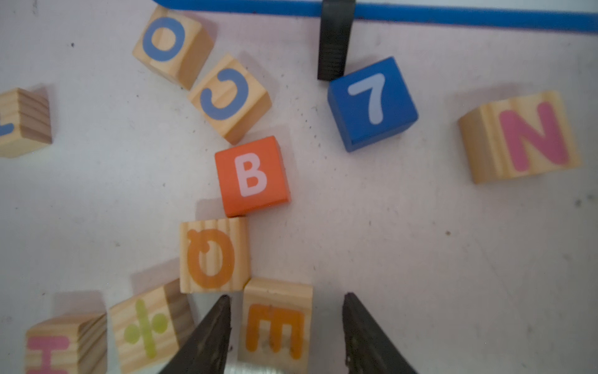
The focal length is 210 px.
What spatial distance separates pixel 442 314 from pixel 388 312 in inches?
0.92

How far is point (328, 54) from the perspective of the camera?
3.94 inches

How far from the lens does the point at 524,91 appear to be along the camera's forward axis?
0.328 ft

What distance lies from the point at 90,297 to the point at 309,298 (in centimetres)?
12.3

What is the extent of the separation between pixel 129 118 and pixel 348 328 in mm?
157

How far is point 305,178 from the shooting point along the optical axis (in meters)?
0.11

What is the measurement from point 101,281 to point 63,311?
28mm

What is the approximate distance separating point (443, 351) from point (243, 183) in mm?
114

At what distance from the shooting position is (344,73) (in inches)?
4.41

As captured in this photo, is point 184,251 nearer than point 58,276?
Yes

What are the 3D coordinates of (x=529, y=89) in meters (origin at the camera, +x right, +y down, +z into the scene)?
(0.113, -0.043, 0.100)

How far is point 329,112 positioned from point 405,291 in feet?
0.29

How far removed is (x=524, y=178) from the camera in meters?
0.10

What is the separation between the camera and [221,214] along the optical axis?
4.43 inches

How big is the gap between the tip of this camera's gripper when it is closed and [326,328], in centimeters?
2.2

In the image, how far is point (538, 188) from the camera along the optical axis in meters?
0.10

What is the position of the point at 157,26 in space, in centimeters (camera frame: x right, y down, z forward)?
(-7.3, -8.2, 11.4)

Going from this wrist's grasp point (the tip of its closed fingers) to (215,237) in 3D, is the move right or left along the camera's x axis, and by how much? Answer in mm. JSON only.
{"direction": "left", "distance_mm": 37}

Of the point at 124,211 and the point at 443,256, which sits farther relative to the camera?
the point at 124,211

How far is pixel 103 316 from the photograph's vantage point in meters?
0.11

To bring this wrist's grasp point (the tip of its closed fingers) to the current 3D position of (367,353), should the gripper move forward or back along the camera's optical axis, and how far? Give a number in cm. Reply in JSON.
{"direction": "back", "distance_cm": 2.7}

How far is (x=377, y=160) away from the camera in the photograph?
4.14 inches

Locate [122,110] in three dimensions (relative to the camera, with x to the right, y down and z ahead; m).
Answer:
(-0.102, -0.043, 0.126)

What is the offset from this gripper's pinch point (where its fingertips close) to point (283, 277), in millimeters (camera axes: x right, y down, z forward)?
(-5, -8, 11)

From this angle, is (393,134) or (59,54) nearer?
(393,134)
